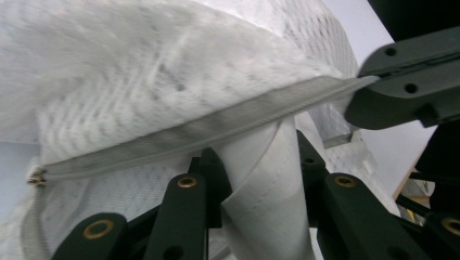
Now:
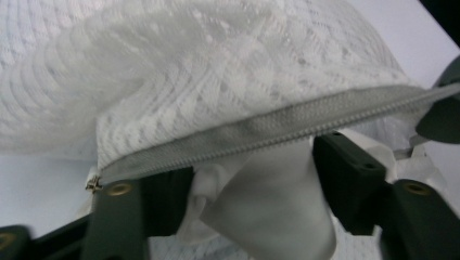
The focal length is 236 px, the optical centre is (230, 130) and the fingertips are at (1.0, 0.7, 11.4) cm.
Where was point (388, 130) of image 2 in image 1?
[333, 117]
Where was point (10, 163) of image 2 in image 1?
out of view
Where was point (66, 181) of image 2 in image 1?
[7, 166]
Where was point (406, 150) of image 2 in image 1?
[347, 135]
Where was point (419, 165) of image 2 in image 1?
[357, 148]
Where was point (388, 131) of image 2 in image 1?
[333, 118]
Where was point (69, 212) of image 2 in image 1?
[12, 198]
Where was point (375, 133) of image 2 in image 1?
[322, 120]
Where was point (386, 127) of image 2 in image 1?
[331, 113]
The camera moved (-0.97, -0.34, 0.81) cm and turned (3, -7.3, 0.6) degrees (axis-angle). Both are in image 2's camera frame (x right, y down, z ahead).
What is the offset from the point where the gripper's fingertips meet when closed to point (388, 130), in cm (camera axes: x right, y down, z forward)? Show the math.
Same point in image 1: (333, 117)
Lens distortion: small, but the parallax is too slight for a reliable depth
Estimated depth ≈ 20.9 cm
Right of the camera ≈ 14.2 cm
Down from the camera ≈ 0.0 cm
Offset = (right, down, depth) − fingertips = (14.2, 0.0, 20.9) − (1.0, 0.7, 11.4) = (13.2, -0.7, 9.5) cm
Would the fingertips close on that exact spot? no
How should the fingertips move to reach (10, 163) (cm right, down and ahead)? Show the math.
Same point in image 1: out of view, so can't triangulate
Estimated depth ≈ 11.9 cm
Right of the camera = (x − centre x) × depth / focal length = (10 − 230) × 11.9 / 236 = -11.1 cm
Down from the camera = (y − centre y) × depth / focal length = (163 − 130) × 11.9 / 236 = 1.7 cm
Offset = (right, down, depth) − fingertips = (-11.1, 1.7, 11.9) − (1.0, 0.7, 11.4) = (-12.1, 1.0, 0.5) cm
Would the fingertips close on that exact spot? no
